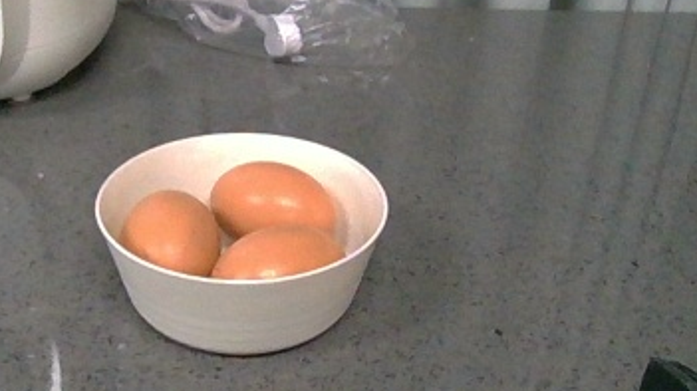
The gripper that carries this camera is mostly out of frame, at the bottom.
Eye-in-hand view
The forward offset of the white bowl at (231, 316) from the gripper's fingertips along the gripper's pointing direction is 6 inches.
The lateral correction needed for the white bowl is to the left.
